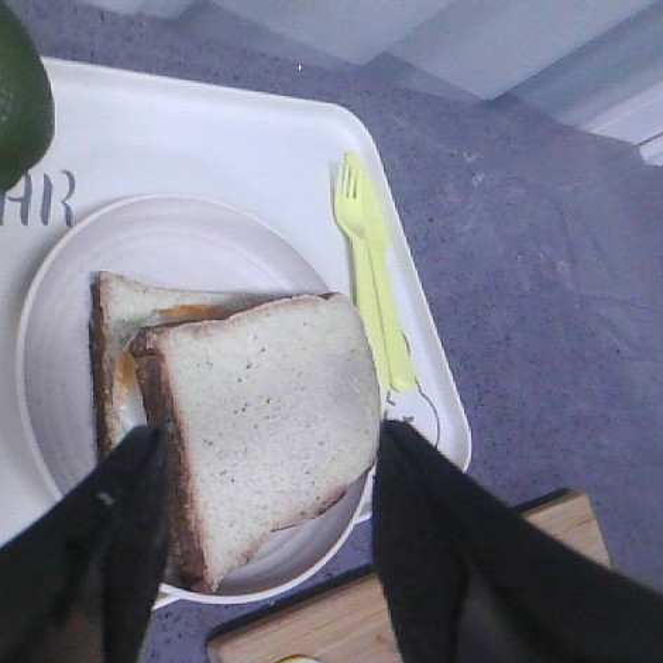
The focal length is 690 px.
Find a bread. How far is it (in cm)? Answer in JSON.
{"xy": [264, 394], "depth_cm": 32.1}
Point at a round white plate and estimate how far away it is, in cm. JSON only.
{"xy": [167, 240], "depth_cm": 38.0}
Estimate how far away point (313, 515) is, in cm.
33.5
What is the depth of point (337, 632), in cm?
35.3
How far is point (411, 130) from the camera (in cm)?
57.0
